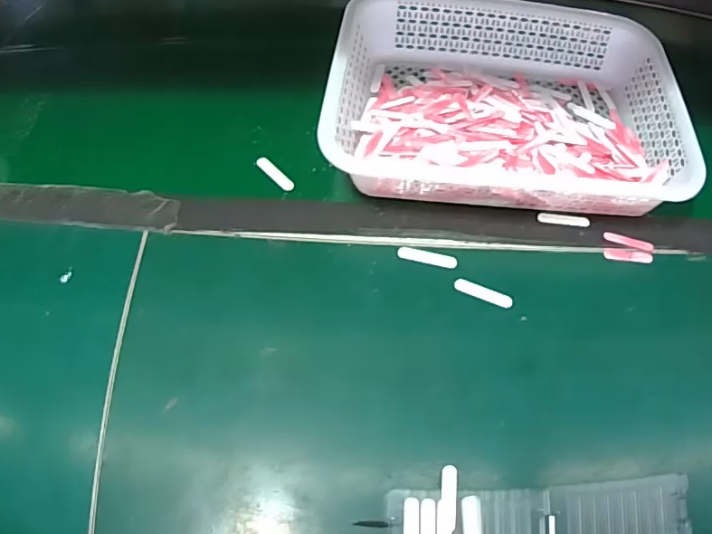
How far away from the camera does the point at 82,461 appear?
407 millimetres

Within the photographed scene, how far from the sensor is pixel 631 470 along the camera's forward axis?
1.300ft

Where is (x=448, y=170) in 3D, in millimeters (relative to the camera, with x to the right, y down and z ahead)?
(84, -87, 496)

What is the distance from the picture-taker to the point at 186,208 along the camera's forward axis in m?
0.523

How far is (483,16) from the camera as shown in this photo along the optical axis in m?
0.584

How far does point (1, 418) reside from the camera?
420 mm

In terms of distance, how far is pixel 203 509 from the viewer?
1.281 ft

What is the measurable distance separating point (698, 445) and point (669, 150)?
292 millimetres

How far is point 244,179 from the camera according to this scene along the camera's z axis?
53.8cm

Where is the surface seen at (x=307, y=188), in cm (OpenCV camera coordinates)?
(-4.7, -7.6, 53.8)

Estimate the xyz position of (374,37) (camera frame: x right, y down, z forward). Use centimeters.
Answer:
(1.6, -25.9, 59.6)

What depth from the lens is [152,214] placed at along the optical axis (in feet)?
1.697

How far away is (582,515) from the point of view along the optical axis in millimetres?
371
